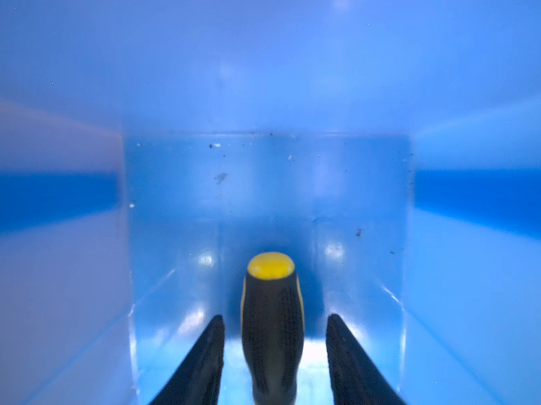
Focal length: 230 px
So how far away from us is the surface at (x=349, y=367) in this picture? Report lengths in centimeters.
6.8cm.
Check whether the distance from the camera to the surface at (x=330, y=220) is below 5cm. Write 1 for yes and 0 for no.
0
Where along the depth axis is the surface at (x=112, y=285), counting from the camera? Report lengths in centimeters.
9.8cm.
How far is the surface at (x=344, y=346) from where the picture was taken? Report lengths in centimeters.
7.4cm.
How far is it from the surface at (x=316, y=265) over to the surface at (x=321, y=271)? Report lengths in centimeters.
0.4cm.
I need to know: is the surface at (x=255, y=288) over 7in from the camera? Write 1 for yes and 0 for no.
0
